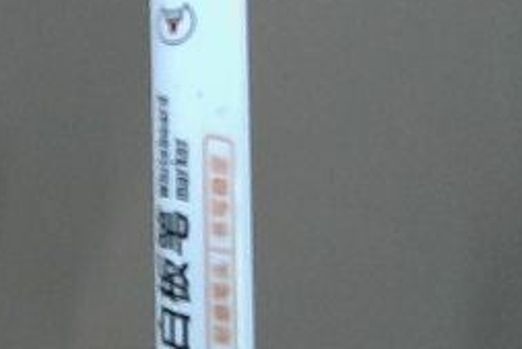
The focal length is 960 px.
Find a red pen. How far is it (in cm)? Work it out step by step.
Pixel: (199, 252)
Edges: (154, 234), (251, 232)
Apparent span = √((251 - 154)² + (234 - 232)²) = 97 px
True span ≈ 1.4 cm
Distance from the camera = focal length · true span / apparent span = 960 · 1.4 / 97 = 13.9 cm
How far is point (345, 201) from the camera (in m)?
0.238
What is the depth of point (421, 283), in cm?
23.6
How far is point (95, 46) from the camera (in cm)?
24.3
